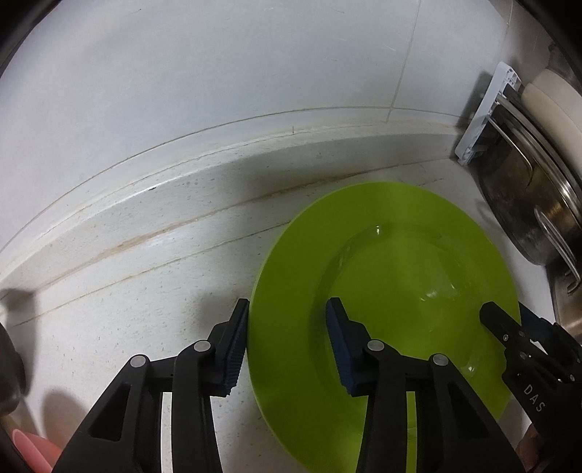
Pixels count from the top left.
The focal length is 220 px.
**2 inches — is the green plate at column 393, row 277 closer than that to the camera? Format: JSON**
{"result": false}

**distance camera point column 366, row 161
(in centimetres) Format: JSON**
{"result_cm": 16.1}

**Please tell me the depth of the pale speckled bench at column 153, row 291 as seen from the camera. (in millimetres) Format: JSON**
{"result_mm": 117}

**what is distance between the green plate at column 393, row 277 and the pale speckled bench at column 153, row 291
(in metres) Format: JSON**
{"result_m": 0.146}

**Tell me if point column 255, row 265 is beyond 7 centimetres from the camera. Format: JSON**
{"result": true}

